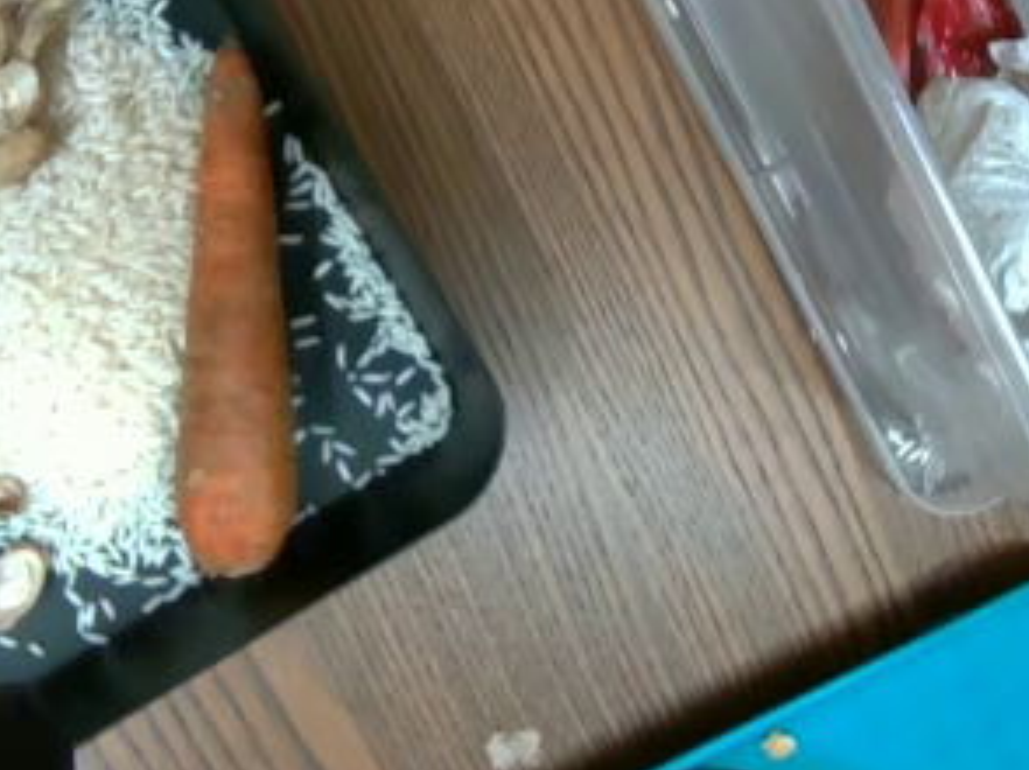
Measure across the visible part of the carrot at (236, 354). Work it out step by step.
Physical size: about 12.4 cm
Endpoints: (236, 50), (236, 572)
Size in the image = 572 - 50 = 522 px
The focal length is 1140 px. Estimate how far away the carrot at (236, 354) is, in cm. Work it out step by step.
Depth = focal length * physical size / size in the image = 1140 * 12.4 / 522 = 27.1 cm
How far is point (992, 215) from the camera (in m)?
0.255
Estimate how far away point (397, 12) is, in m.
0.291
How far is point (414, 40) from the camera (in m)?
0.293
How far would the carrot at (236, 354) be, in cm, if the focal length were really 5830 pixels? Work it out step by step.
Depth = focal length * physical size / size in the image = 5830 * 12.4 / 522 = 138.5 cm
